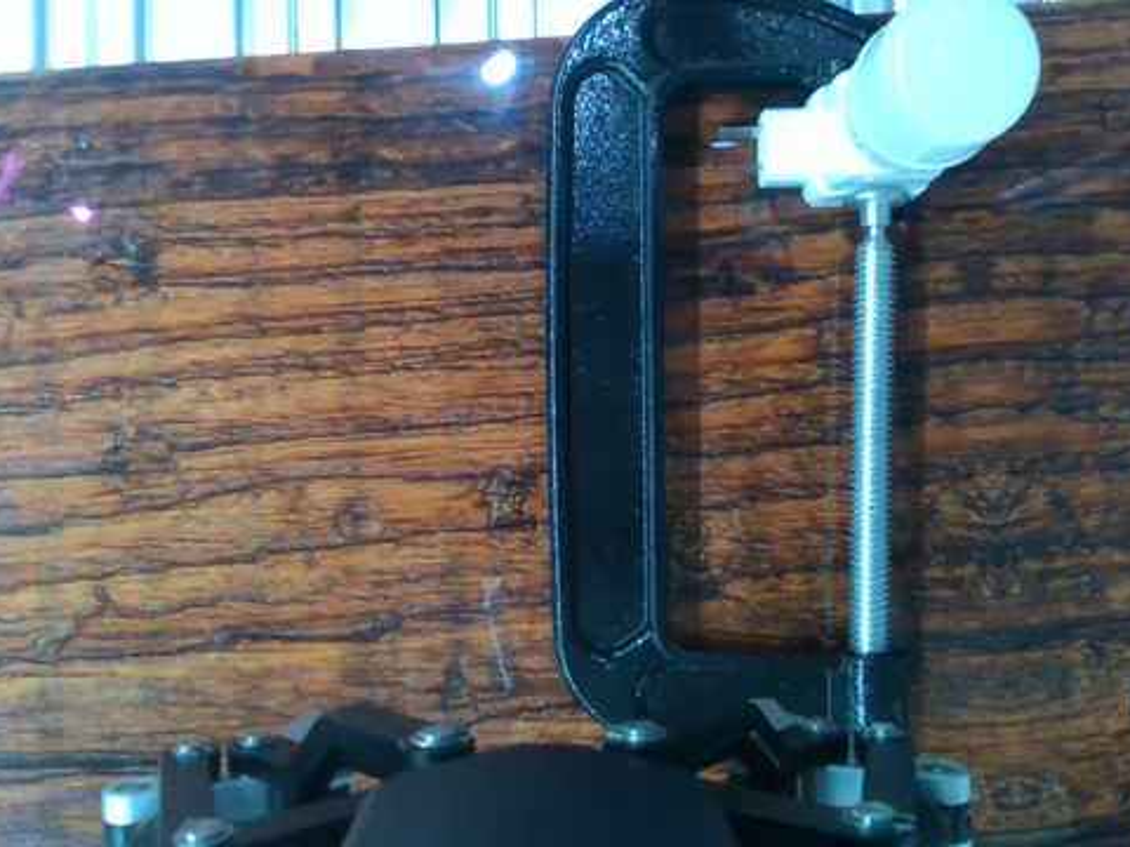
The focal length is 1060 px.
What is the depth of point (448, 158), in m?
0.42
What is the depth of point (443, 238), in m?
0.42
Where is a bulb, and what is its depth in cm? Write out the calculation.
Location: (942, 81)
Opposite edges: (846, 84), (1037, 84)
Size in the image = 1037 - 846 = 191 px
True size ≈ 5.7 cm
Depth = focal length × true size / size in the image = 1060 × 5.7 / 191 = 31.6 cm
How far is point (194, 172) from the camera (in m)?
0.42
